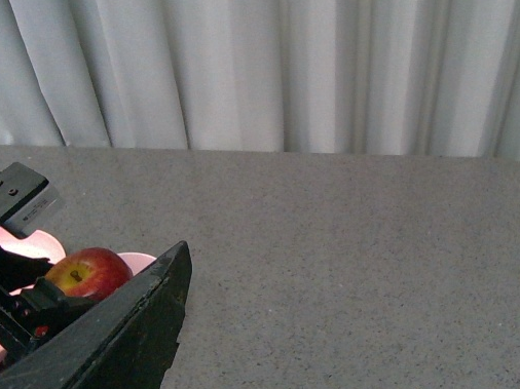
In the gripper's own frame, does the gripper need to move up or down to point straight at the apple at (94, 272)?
down
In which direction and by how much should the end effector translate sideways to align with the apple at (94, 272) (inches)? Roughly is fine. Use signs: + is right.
-8
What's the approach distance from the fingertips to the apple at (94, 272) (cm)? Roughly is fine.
18
